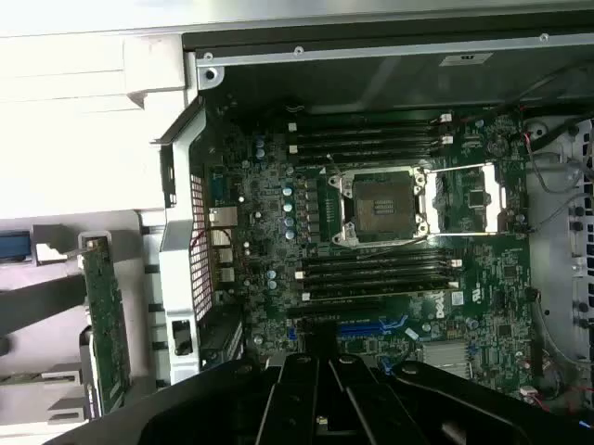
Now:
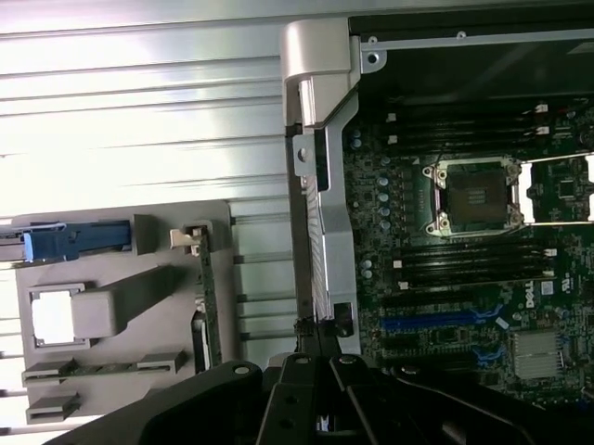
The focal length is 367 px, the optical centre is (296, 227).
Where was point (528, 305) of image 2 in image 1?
[438, 315]
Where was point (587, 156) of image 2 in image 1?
[483, 166]
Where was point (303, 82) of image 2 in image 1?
[144, 100]
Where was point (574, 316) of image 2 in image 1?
[486, 326]
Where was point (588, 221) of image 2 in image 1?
[485, 232]
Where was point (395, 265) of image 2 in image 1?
[298, 276]
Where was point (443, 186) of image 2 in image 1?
[349, 196]
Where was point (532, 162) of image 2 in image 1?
[436, 172]
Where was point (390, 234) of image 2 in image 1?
[296, 244]
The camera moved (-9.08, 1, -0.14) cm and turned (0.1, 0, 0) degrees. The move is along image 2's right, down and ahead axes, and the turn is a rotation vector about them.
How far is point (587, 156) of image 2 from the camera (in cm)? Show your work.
Same point in image 1: (483, 166)
Lens distortion: small
Without the rotation = (483, 166) rotated by (-0.1, 0, 0) degrees = (483, 167)
Shift in x = 483 − 587 = -104 px
Pixels from centre = 483 − 296 = 187 px
Depth = (focal length × move right − pixels from centre × move ahead) ÷ shift = (367 × (-9.08) − 187 × (-0.14)) ÷ (-104) = (-3332.36 − (-26.18)) ÷ (-104) = -3306.18 ÷ (-104) = 31.8 cm
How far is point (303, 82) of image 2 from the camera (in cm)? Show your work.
Same point in image 1: (144, 100)
Lens distortion: small
Without the rotation = (144, 100) rotated by (-0.1, 0, 0) degrees = (144, 101)
Shift in x = 144 − 303 = -159 px
Pixels from centre = 144 − 296 = -152 px
Depth = (focal length × move right − pixels from centre × move ahead) ÷ shift = (367 × (-9.08) − (-152) × (-0.14)) ÷ (-159) = (-3332.36 − 21.28) ÷ (-159) = -3353.64 ÷ (-159) = 21.1 cm
